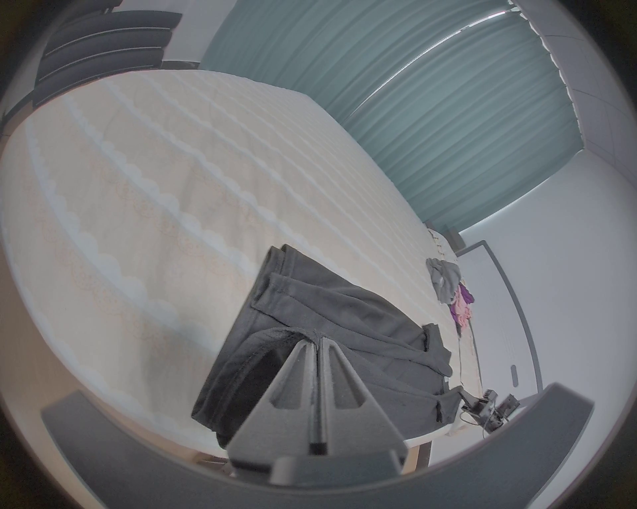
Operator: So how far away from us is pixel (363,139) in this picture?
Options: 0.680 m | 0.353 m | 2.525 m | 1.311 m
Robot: 1.311 m
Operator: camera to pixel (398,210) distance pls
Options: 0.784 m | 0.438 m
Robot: 0.784 m
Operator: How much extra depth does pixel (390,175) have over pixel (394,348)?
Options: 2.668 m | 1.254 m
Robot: 1.254 m
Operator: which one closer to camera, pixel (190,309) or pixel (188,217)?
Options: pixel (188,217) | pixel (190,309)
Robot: pixel (190,309)
